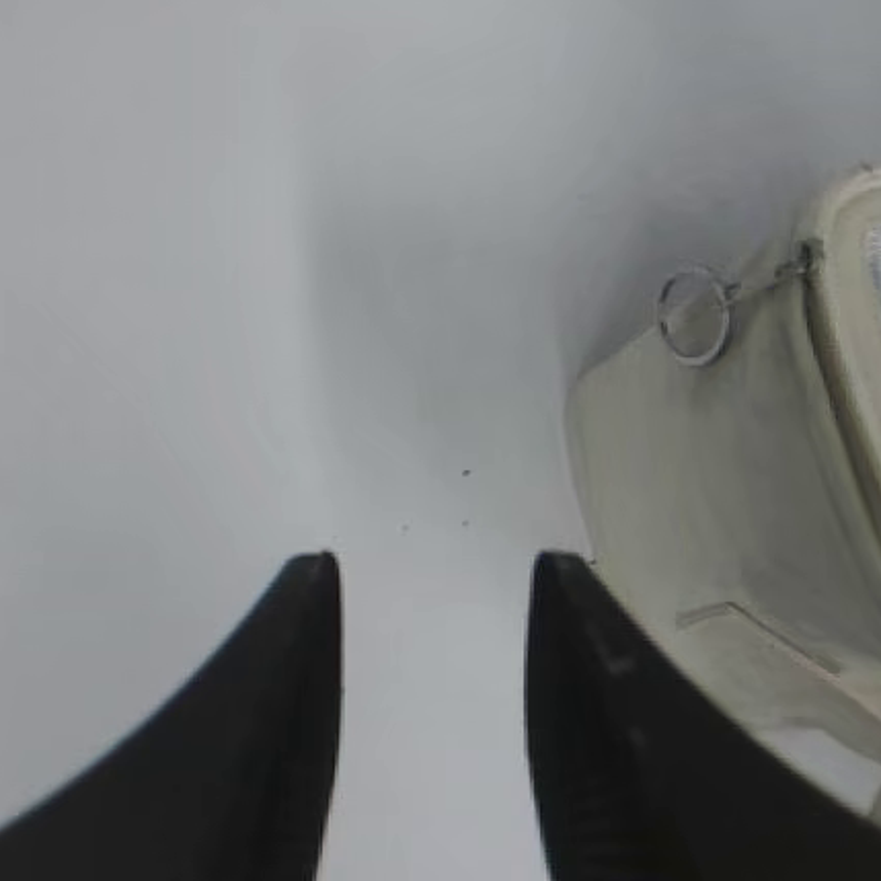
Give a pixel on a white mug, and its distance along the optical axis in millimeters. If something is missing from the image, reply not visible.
not visible

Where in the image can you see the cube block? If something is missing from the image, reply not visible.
not visible

Point to the bag, then give the depth in millimeters. If something is missing from the image, reply not visible.
column 723, row 493, 275 mm

